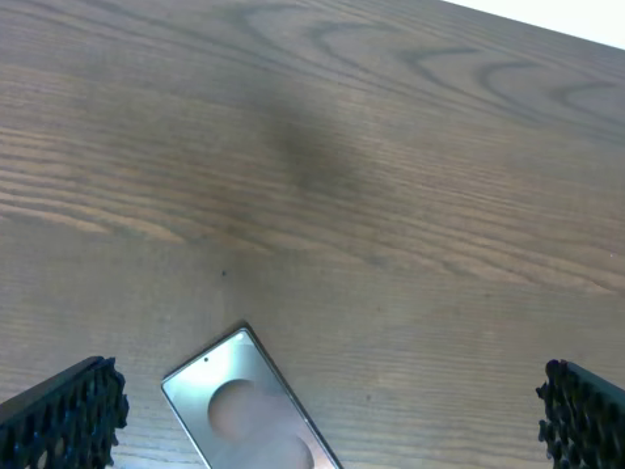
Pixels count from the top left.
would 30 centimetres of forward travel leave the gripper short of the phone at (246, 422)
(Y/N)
N

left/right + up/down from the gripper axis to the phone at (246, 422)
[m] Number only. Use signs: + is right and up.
[-0.07, -0.20]

